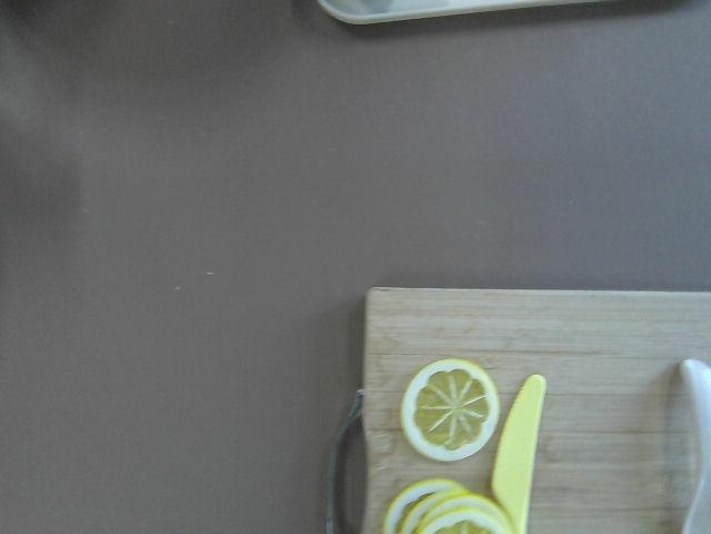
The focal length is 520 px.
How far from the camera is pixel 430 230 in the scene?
1.127 feet

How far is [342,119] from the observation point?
1.148 feet

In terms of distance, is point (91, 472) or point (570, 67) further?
point (570, 67)

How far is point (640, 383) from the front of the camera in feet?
1.05

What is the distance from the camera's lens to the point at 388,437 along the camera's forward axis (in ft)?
1.02

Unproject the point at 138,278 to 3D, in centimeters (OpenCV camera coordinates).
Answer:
(-14.0, 0.6, 33.1)

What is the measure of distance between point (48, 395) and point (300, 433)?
158 millimetres

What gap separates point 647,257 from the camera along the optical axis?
1.139 feet

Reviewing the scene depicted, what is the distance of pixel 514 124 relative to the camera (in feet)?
1.16

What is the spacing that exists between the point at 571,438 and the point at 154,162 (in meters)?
0.32

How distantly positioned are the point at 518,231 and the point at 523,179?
0.119 feet

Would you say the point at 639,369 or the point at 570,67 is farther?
the point at 570,67

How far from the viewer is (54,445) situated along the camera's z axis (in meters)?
0.32

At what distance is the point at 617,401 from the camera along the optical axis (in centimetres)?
31.9

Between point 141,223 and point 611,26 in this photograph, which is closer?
point 141,223

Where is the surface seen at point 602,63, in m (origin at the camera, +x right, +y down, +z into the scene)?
(0.173, -0.145, 0.362)

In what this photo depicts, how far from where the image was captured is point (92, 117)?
13.49 inches

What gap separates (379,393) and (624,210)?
20.7 centimetres

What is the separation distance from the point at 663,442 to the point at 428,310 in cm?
16.6

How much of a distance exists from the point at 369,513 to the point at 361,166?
0.712 feet

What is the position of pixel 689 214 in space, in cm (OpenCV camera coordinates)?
(22.8, -3.8, 35.2)
